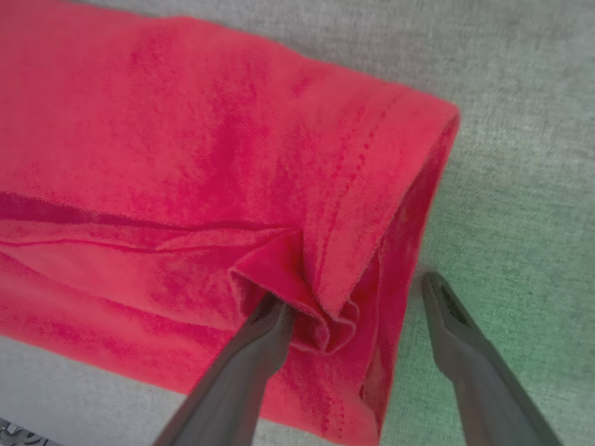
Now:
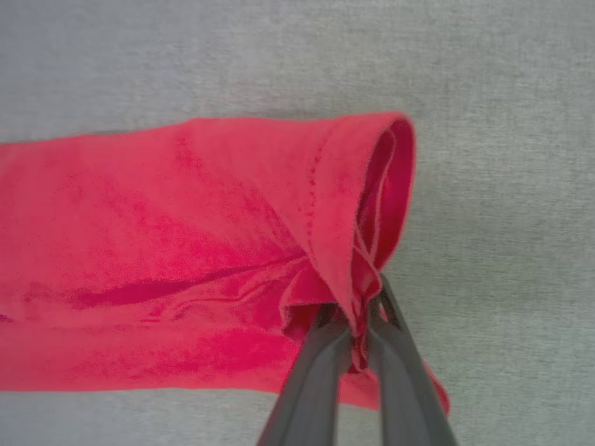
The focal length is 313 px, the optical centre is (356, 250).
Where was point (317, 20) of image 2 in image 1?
out of view
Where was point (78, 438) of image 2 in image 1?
[133, 404]
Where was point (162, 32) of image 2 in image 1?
out of view
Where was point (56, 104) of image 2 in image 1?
out of view
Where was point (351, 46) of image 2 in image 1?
out of view
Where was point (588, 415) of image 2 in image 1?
out of view
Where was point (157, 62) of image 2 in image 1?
out of view
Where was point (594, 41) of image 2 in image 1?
out of view
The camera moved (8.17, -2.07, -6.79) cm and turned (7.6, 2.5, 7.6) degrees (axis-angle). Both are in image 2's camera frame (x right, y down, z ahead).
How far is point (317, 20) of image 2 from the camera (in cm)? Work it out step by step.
Match in image 1: out of view, so can't triangulate
Estimated depth: about 15.6 cm
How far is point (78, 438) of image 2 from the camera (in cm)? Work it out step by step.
Match in image 1: (133, 404)
Lens distortion: too large to triangulate
Estimated depth: about 18.7 cm
